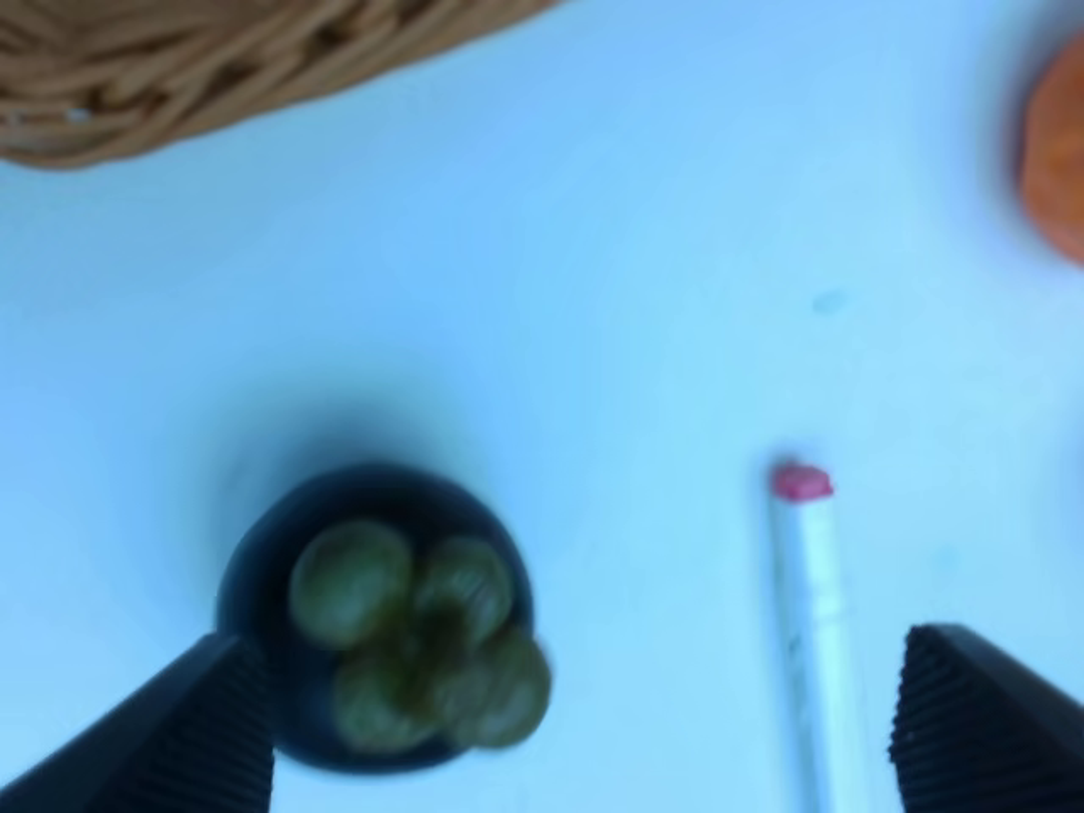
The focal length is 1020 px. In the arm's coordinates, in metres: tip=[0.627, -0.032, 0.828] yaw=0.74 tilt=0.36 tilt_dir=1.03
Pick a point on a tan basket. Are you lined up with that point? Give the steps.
Tan basket: pixel (107, 80)
Spot straight below the gripper: (389, 404)
Offset right in the picture ≈ -0.048 m
Offset up in the picture ≈ 0.068 m
Picture right, in the arm's axes = (cos(yaw), sin(yaw)) = (cos(0.74), sin(0.74)) = (0.738, 0.674)
Picture up, in the arm's axes = (-sin(yaw), cos(yaw)) = (-0.674, 0.738)
Move = offset right × picture right + offset up × picture up = -0.048 × (0.738, 0.674) + 0.068 × (-0.674, 0.738) = (-0.081, 0.018) m
Target = tip + move = (0.627, -0.032) + (-0.081, 0.018) = (0.546, -0.014) m
Length of the move = √((-0.081)² + 0.018²) = 0.083 m
Lined up (within 0.02 m)? 0.083 ≥ 0.02, so no
